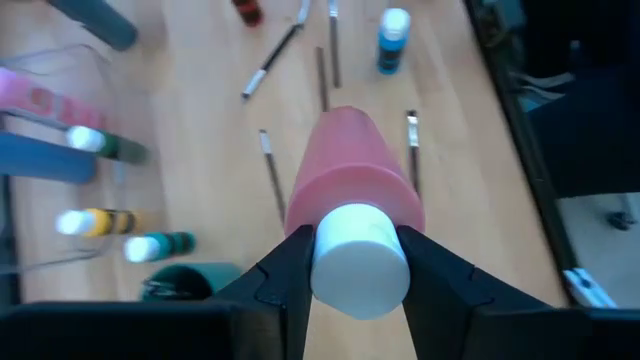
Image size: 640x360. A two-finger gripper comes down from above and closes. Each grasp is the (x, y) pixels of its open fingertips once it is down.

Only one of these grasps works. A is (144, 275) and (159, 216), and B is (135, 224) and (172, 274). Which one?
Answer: A

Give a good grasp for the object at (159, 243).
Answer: [[154, 224], [155, 270]]

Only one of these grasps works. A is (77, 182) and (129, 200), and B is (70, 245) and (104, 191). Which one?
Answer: B

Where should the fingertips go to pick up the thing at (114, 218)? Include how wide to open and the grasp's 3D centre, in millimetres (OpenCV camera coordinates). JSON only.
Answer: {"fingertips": [[91, 245], [95, 201]], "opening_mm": 53, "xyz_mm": [-275, 48, 384]}

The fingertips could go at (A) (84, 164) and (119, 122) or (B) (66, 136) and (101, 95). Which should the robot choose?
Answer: A

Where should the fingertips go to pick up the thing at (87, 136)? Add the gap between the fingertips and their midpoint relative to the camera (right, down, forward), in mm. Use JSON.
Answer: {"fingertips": [[92, 163], [108, 123]], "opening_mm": 52, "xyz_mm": [-274, -49, 395]}

